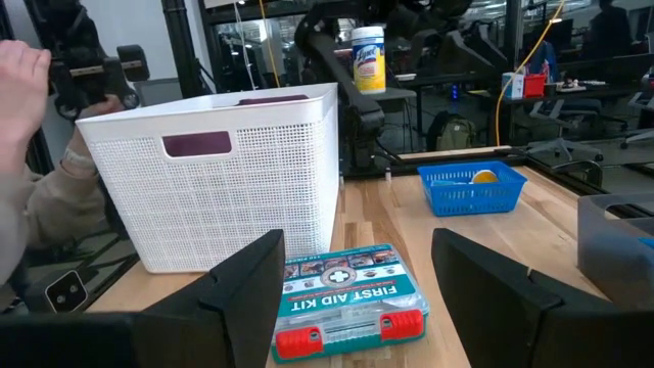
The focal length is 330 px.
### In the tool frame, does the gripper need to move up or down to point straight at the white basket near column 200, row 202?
down

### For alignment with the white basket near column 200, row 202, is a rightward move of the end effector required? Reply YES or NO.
NO

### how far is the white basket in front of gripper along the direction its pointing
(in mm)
around 281 millimeters

